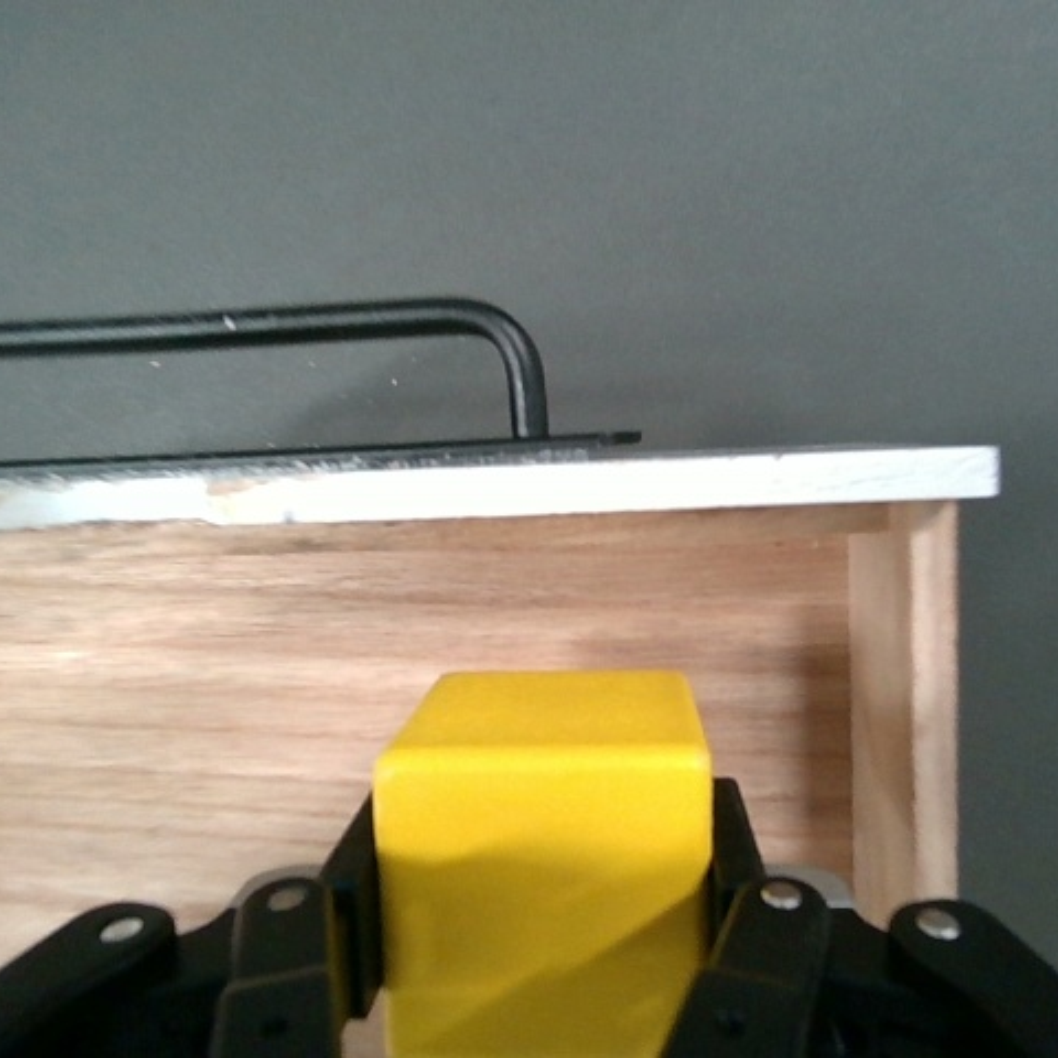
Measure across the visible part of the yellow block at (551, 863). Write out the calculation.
Actual span ≈ 4.7 cm
Opposite edges: (381, 866), (709, 862)
Apparent span = √((709 − 381)² + (866 − 862)²) = 328 px
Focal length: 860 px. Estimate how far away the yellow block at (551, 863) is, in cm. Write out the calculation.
Distance = focal length × actual span ÷ apparent span = 860 × 4.7 ÷ 328 = 12.3 cm
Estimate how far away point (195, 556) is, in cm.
21.7
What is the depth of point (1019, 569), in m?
0.33
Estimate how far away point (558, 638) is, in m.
0.22
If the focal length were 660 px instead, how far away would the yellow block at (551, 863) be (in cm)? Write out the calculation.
Distance = focal length × actual span ÷ apparent span = 660 × 4.7 ÷ 328 = 9.5 cm
